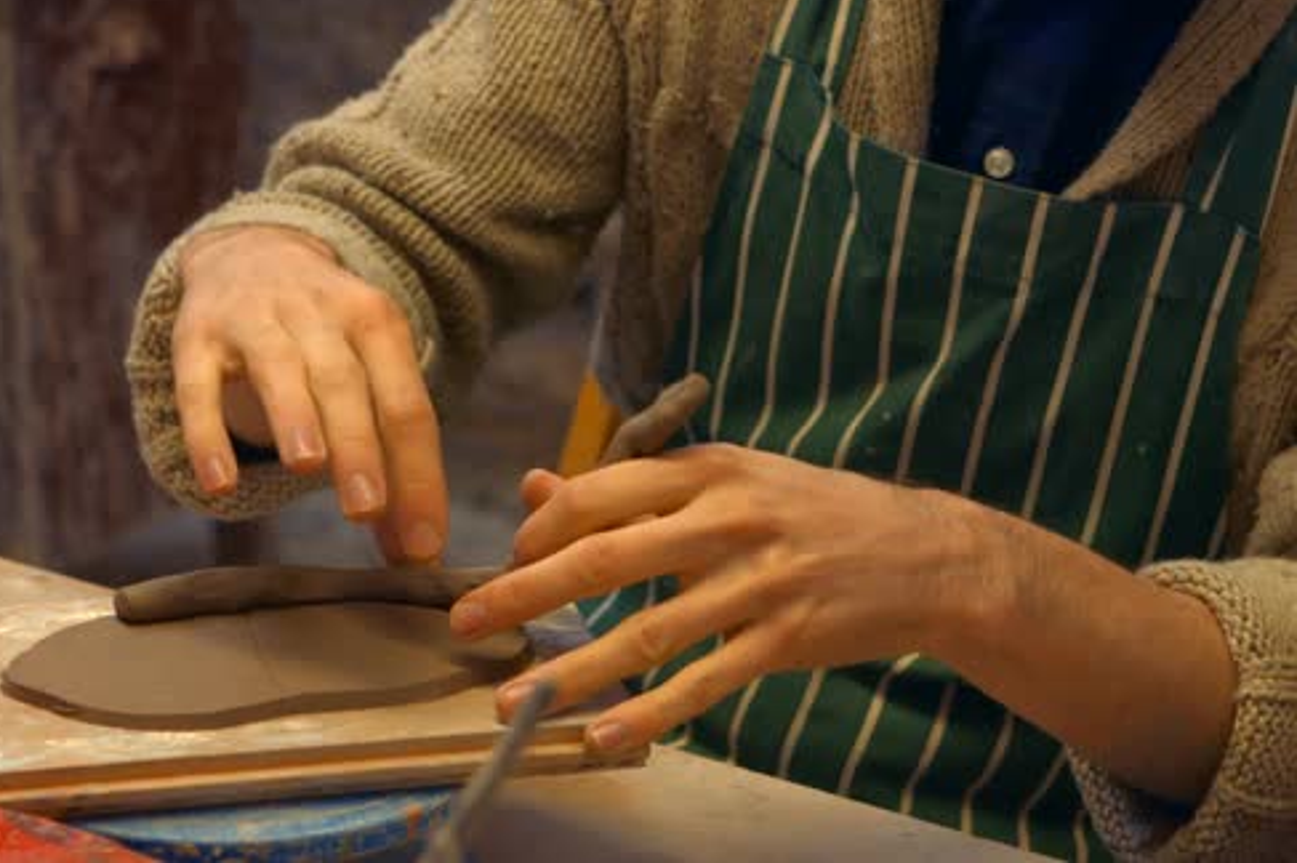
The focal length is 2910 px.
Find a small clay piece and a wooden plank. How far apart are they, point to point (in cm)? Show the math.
Small clay piece: at (254, 667), depth ≈ 111.7 cm
Wooden plank: at (171, 760), depth ≈ 106.0 cm
Offset across the image ≈ 3.8 cm
Depth offset = 111.7 - 106.0 = 5.7 cm
Total distance = sqrt(offset across the image^2 + depth offset^2) = sqrt(3.8^2 + 5.7^2) = 6.9 cm
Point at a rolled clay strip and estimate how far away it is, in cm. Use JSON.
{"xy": [288, 589], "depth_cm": 117.8}
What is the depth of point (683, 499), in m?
1.111
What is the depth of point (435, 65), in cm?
142.4
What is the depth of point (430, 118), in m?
1.407
